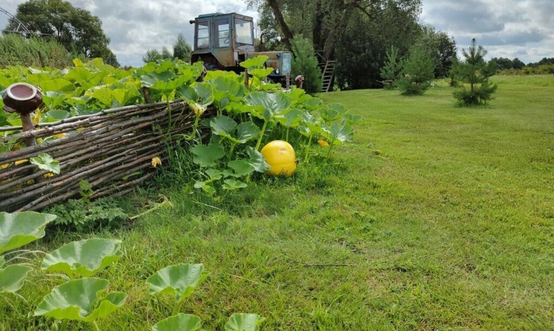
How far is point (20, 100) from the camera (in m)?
1.77
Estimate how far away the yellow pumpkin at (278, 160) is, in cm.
289.8
